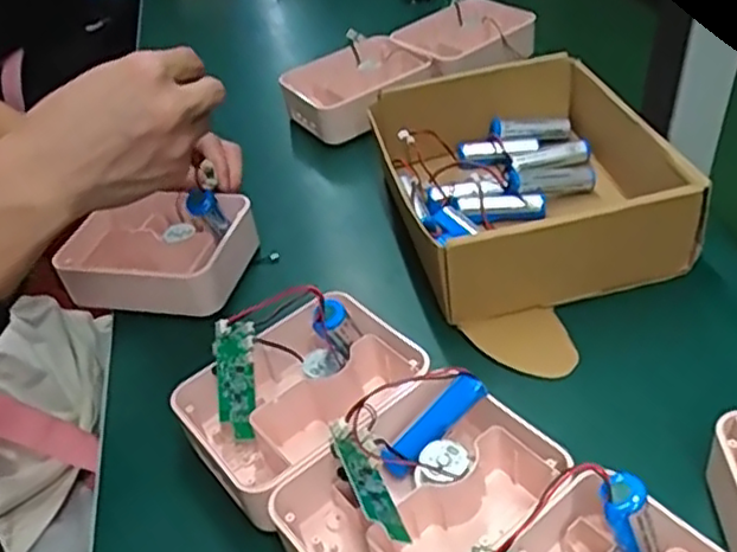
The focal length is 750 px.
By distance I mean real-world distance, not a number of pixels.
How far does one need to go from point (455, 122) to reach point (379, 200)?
97 mm

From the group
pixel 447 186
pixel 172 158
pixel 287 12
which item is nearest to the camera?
pixel 172 158

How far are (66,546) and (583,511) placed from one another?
16.85 inches

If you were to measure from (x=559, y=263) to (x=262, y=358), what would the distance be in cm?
19.7

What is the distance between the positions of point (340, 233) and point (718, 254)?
288 mm

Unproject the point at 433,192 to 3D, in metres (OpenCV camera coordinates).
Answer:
(0.050, -0.065, 0.582)

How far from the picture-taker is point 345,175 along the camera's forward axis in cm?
68.1

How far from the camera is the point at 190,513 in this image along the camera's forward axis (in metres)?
0.418

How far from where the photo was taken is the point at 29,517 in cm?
60.5

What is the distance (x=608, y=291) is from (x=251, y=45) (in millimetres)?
819

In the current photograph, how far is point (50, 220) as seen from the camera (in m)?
0.402

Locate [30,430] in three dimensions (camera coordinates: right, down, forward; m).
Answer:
(-0.278, 0.127, 0.615)

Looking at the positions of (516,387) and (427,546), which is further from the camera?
(516,387)

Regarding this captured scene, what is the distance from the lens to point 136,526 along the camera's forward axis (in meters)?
0.421

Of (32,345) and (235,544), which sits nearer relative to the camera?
(235,544)

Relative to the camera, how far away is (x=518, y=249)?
0.464 m

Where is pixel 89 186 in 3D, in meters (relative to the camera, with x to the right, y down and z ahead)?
(-0.151, -0.048, 0.405)

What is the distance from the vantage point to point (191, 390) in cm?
43.8

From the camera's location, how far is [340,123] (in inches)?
26.51

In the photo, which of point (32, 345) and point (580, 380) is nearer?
point (580, 380)

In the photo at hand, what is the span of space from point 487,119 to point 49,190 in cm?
36.6

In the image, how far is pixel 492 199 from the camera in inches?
22.07

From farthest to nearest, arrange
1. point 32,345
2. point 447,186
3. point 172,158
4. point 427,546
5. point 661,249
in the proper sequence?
point 32,345, point 447,186, point 661,249, point 172,158, point 427,546
